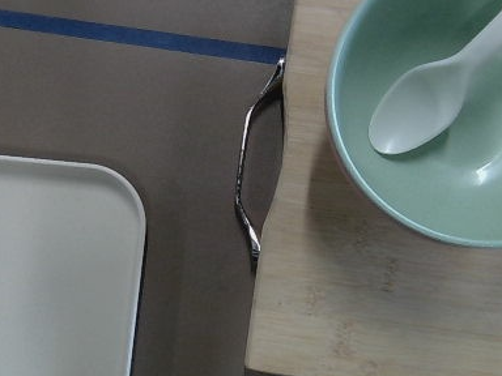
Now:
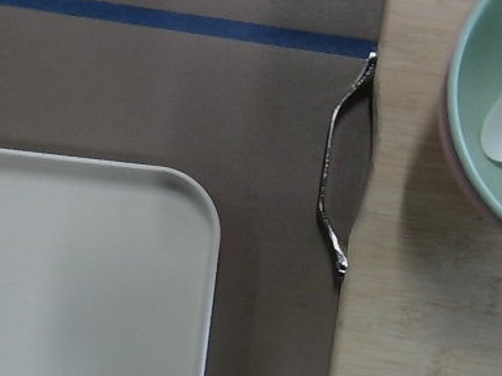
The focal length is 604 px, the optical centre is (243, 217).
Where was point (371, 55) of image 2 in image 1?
[280, 61]
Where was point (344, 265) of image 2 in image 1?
[258, 251]
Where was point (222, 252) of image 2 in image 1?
[150, 241]
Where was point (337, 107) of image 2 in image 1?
[251, 109]
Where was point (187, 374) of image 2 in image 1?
[118, 352]
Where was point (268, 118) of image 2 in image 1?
[190, 119]
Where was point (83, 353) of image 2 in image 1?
[22, 336]
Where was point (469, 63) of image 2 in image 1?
[352, 67]
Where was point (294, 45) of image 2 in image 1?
[213, 53]
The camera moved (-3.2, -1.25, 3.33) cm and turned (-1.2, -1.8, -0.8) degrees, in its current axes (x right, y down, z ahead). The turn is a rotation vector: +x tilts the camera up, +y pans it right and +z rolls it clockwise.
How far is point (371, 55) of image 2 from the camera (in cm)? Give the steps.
Match in image 1: (280, 61)
Lens distortion: small
Corrected for the turn = (280, 61) rotated by (1.2, 1.8, 0.8) degrees = (302, 48)
Disparity in x = 302 − 371 = -69 px
Pixels from centre = 302 − 243 = 59 px
Depth = (focal length × move right − pixels from centre × move ahead) ÷ disparity = (604 × (-3.2) − 59 × 3.33) ÷ (-69) = (-1932.8 − 196.47) ÷ (-69) = -2129.27 ÷ (-69) = 30.9 cm
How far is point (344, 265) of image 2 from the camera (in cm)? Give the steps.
Match in image 1: (258, 251)
Lens distortion: small
Corrected for the turn = (258, 251) rotated by (1.2, 1.8, 0.8) degrees = (277, 239)
Disparity in x = 277 − 344 = -67 px
Pixels from centre = 277 − 243 = 34 px
Depth = (focal length × move right − pixels from centre × move ahead) ÷ disparity = (604 × (-3.2) − 34 × 3.33) ÷ (-67) = (-1932.8 − 113.22) ÷ (-67) = -2046.02 ÷ (-67) = 30.5 cm
